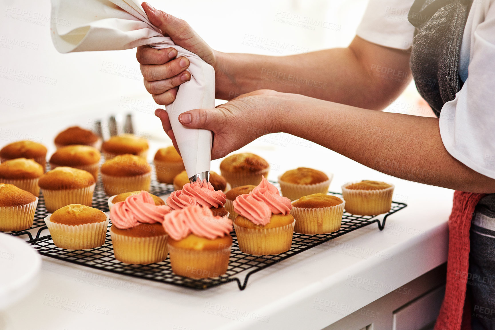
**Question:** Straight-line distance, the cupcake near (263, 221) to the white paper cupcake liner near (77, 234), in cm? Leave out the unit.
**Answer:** 20.7

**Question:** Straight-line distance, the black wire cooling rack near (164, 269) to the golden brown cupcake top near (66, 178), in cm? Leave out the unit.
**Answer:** 25.7

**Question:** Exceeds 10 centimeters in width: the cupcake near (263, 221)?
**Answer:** No

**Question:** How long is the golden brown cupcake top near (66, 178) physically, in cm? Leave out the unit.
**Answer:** 7.4

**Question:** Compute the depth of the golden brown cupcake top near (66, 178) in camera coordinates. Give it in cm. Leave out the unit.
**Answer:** 92.5

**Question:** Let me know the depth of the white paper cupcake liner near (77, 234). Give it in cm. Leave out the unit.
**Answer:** 77.9

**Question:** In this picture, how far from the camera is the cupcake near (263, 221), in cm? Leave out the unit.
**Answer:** 77.0

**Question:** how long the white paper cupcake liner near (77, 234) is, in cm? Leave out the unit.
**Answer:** 6.3

